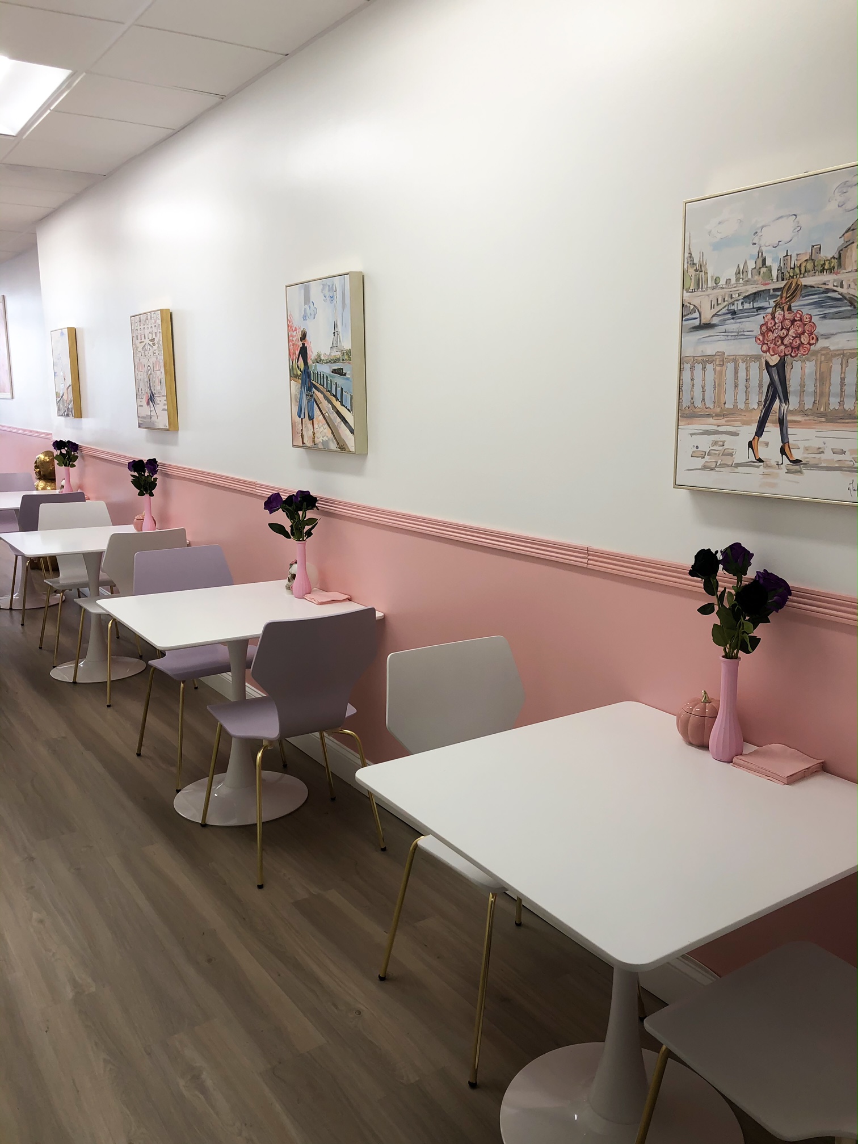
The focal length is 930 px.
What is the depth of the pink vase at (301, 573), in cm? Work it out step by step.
Edge pixels: (298, 541), (302, 598)
Real size ≈ 21.6 cm
Size in pixels = √((302 − 298)² + (598 − 541)²) = 57 px
Distance = focal length × real size / size in pixels = 930 × 21.6 / 57 = 352.4 cm
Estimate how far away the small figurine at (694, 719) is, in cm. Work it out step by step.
Edge pixels: (705, 690), (689, 744)
Real size ≈ 12.7 cm
Size in pixels = √((705 − 689)² + (744 − 690)²) = 56 px
Distance = focal length × real size / size in pixels = 930 × 12.7 / 56 = 210.9 cm
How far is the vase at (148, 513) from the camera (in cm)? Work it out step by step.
Edge pixels: (145, 494), (149, 531)
Real size ≈ 20.1 cm
Size in pixels = √((149 − 145)² + (531 − 494)²) = 37 px
Distance = focal length × real size / size in pixels = 930 × 20.1 / 37 = 505.2 cm
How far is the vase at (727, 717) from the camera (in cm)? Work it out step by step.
Edge pixels: (726, 657), (725, 762)
Real size ≈ 22.1 cm
Size in pixels = √((726 − 725)² + (762 − 657)²) = 105 px
Distance = focal length × real size / size in pixels = 930 × 22.1 / 105 = 195.7 cm
